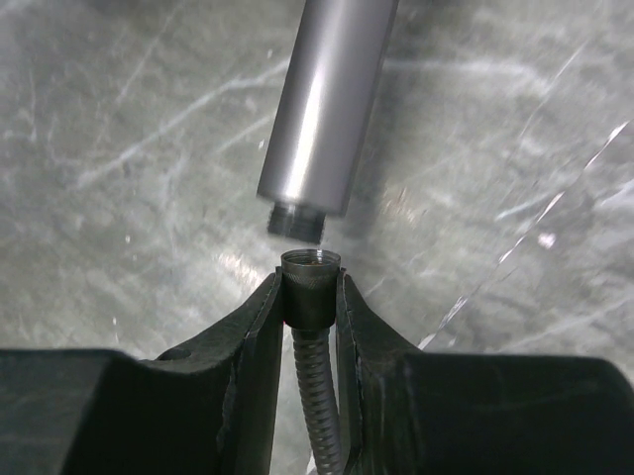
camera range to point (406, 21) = 194 millimeters
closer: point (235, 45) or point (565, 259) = Point (565, 259)
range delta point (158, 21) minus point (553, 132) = 49 millimeters
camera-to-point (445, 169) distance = 182 millimeters
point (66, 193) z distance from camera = 223 millimeters
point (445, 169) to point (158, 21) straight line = 183 millimeters
